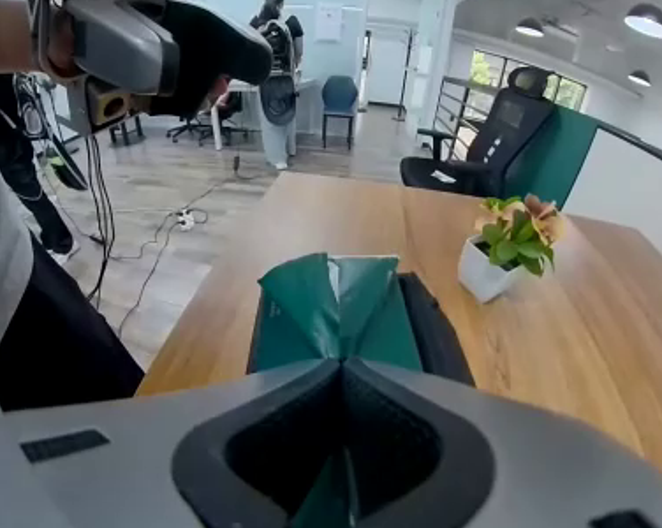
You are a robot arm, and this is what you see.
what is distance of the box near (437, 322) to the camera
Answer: Roughly 7.6 in from the viewpoint.
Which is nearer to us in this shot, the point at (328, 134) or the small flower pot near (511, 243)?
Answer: The small flower pot near (511, 243) is closest.
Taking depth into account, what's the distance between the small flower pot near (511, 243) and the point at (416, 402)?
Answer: It's about 9.8 in.
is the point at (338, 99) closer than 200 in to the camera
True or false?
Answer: true
